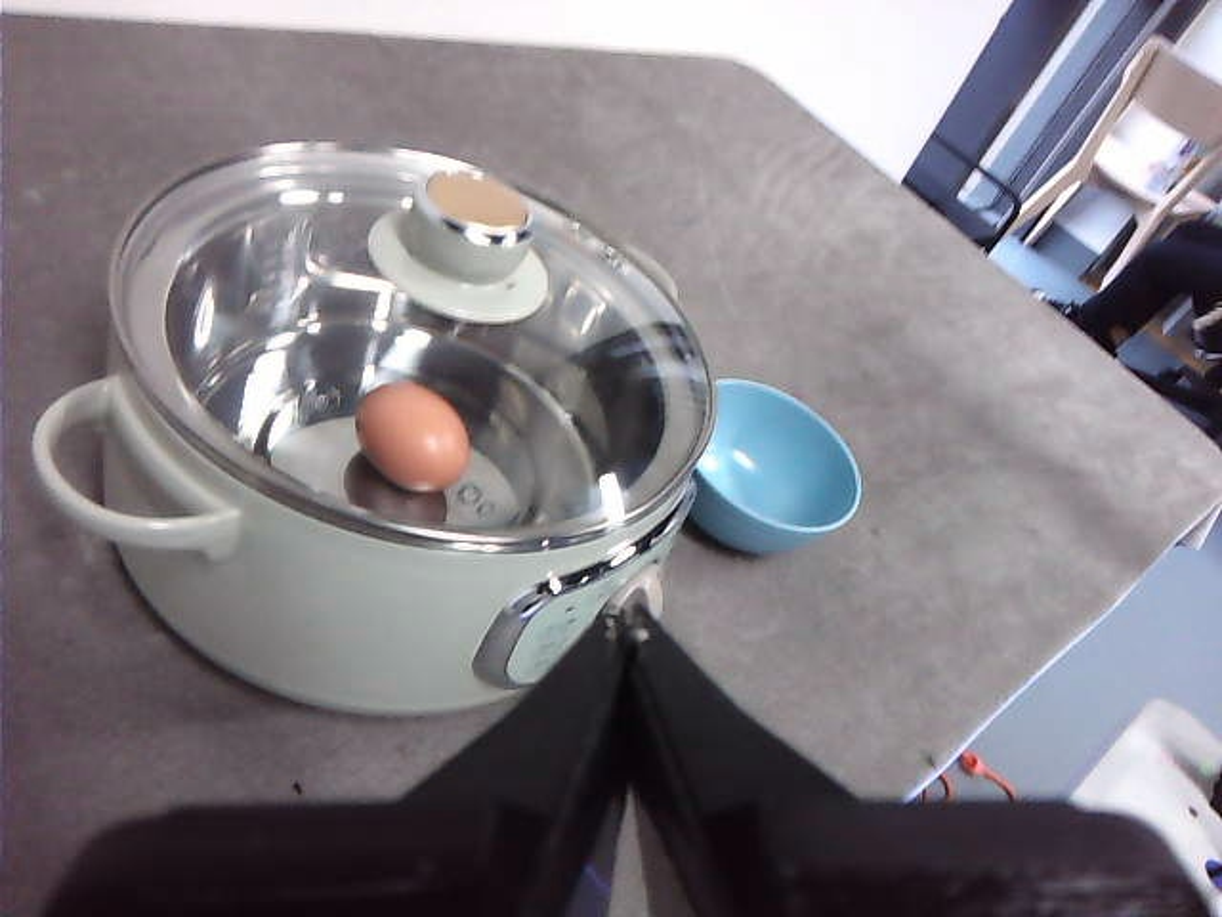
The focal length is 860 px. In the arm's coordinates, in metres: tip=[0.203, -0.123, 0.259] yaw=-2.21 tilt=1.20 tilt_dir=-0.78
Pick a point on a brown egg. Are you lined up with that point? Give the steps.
Brown egg: pixel (415, 436)
Where the gripper would land if lowered straight down: below the image
Gap right in the image ≈ -0.039 m
Gap up in the image ≈ 0.207 m
Image right, in the arm's axes = (cos(yaw), sin(yaw)) = (cos(-2.21), sin(-2.21)) = (-0.597, -0.803)
Image up, in the arm's axes = (-sin(yaw), cos(yaw)) = (0.803, -0.597)
Move = gap right × image right + gap up × image up = -0.039 × (-0.597, -0.803) + 0.207 × (0.803, -0.597) = (0.190, -0.092) m
Goal = tip + move = (0.203, -0.123) + (0.190, -0.092) = (0.393, -0.215) m
Distance to move = √(0.190² + (-0.092)²) = 0.211 m
Lined up (within 0.02 m)? 0.211 ≥ 0.02, so no
